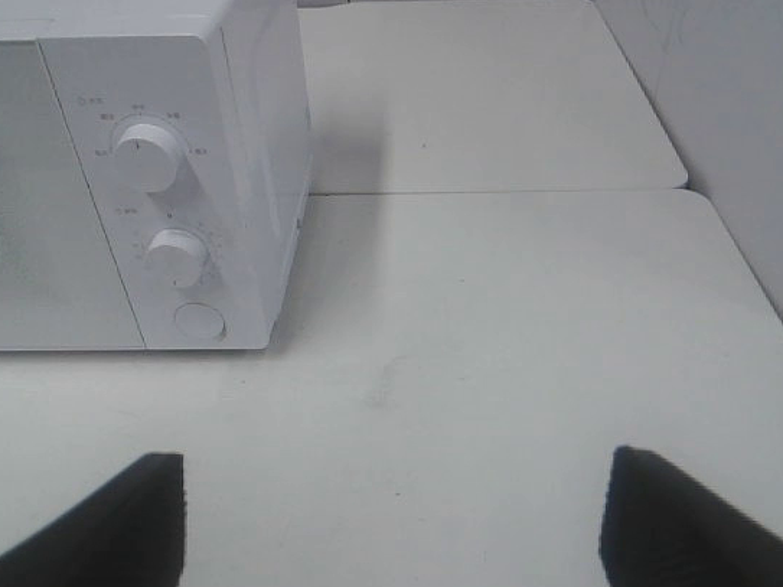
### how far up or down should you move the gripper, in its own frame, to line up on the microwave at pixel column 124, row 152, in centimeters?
In the gripper's frame, the microwave at pixel column 124, row 152 sits relative to its pointing line, up or down, at 1.1 cm up.

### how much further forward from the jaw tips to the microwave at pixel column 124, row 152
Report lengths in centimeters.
In the gripper's forward direction, the gap from the tips to the microwave at pixel column 124, row 152 measures 32.9 cm.

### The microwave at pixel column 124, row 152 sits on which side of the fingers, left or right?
To center on the microwave at pixel column 124, row 152, the arm must translate left.

